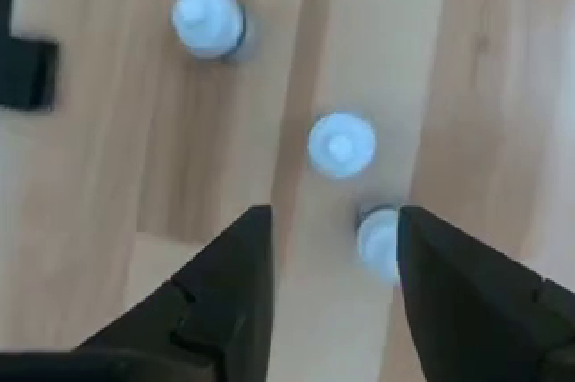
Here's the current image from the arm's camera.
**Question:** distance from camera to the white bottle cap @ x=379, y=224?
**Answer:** 6.1 inches

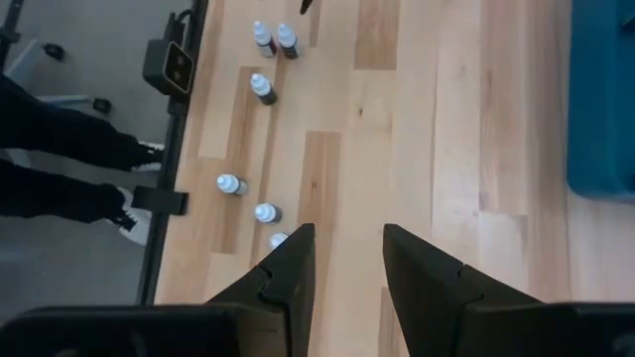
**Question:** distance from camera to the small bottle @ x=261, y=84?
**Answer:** 12.8 inches

